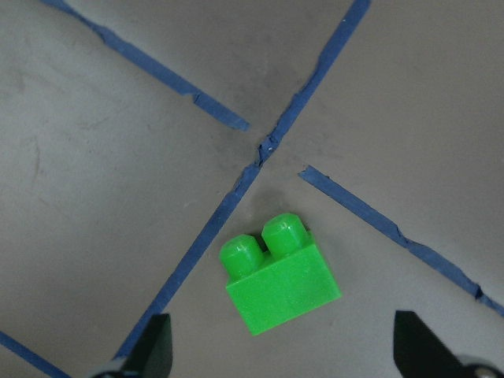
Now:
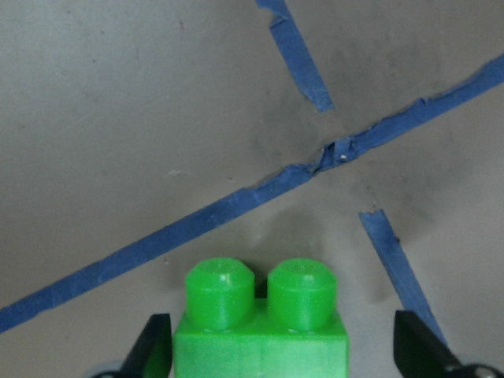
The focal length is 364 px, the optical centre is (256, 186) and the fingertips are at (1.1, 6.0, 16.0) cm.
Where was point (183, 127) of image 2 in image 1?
[178, 178]
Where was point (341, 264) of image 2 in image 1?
[303, 207]
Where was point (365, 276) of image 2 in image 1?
[320, 206]
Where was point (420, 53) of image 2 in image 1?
[280, 70]
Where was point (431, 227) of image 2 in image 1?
[343, 160]
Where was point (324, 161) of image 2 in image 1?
[262, 156]
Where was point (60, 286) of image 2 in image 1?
[160, 297]
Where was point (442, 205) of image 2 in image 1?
[341, 144]
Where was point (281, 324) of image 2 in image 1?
[277, 254]
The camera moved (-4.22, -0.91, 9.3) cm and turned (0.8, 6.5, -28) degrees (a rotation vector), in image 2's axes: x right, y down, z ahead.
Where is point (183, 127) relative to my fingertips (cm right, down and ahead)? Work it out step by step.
Same point in image 1: (178, 178)
Lens distortion: small
Without the rotation = (178, 178) rotated by (-0.8, -6.5, 28) degrees = (148, 136)
Shift in x = 148 - 183 = -35 px
Pixels from centre = 148 - 256 = -108 px
Depth = (focal length * move right - pixels from centre * move ahead) / shift = (364 * (-4.22) - (-108) * 9.3) / (-35) = (-1536.08 - (-1004.4)) / (-35) = -531.68 / (-35) = 15.2 cm
Right of the camera = (x - centre x) * depth / focal length = (183 - 256) * 15.2 / 364 = -3.0 cm
Down from the camera = (y - centre y) * depth / focal length = (127 - 186) * 15.2 / 364 = -2.5 cm
Offset = (right, down, depth) - fingertips = (-3.0, -2.5, 15.2) - (1.1, 6.0, 16.0) = (-4.1, -8.5, -0.8) cm
Between the fingers? no
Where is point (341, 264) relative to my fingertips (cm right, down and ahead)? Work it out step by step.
Same point in image 1: (303, 207)
Lens distortion: small
Without the rotation = (303, 207) rotated by (-0.8, -6.5, 28) degrees = (247, 221)
Shift in x = 247 - 341 = -94 px
Pixels from centre = 247 - 256 = -9 px
Depth = (focal length * move right - pixels from centre * move ahead) / shift = (364 * (-4.22) - (-9) * 9.3) / (-94) = (-1536.08 - (-83.7)) / (-94) = -1452.38 / (-94) = 15.5 cm
Right of the camera = (x - centre x) * depth / focal length = (341 - 256) * 15.5 / 364 = 3.6 cm
Down from the camera = (y - centre y) * depth / focal length = (264 - 186) * 15.5 / 364 = 3.3 cm
Offset = (right, down, depth) - fingertips = (3.6, 3.3, 15.5) - (1.1, 6.0, 16.0) = (2.5, -2.7, -0.5) cm
Between the fingers? no
